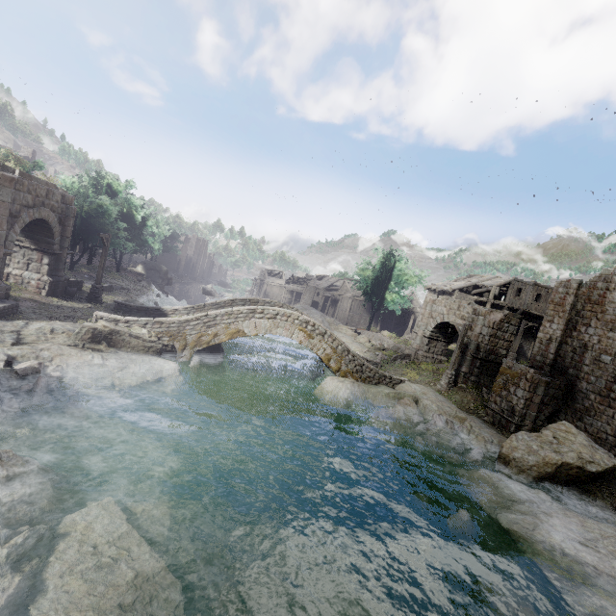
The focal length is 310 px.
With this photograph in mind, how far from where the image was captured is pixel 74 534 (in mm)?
6758

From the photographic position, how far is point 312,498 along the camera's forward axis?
34.9 feet

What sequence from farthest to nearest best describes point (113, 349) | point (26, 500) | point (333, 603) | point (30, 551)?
1. point (113, 349)
2. point (333, 603)
3. point (26, 500)
4. point (30, 551)

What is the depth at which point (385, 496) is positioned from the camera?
37.7 feet

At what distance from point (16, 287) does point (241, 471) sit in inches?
667

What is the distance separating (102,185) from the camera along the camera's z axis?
132 feet

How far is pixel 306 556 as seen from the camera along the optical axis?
8328 mm

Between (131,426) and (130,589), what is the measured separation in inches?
248

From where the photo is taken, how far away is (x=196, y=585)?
6.86 m

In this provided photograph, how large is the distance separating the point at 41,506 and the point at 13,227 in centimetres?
1372

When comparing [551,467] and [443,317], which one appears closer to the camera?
[551,467]

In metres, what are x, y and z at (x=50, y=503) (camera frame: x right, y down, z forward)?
(-5.85, 4.45, 7.00)

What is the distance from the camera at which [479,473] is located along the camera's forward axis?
13172 mm

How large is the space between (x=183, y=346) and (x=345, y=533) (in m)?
12.6

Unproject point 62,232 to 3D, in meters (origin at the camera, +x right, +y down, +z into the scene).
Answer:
(-14.93, -4.59, 18.70)

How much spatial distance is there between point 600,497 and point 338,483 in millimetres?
10739

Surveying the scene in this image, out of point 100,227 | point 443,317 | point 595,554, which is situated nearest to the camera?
point 595,554

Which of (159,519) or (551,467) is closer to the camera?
(159,519)

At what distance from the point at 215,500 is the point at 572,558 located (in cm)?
1069

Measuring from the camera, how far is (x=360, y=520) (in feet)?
33.1

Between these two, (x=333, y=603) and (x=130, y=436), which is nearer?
(x=333, y=603)

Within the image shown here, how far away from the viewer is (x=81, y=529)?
6.90 m

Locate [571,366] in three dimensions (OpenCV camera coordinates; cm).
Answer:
(1486, 329, 1739)
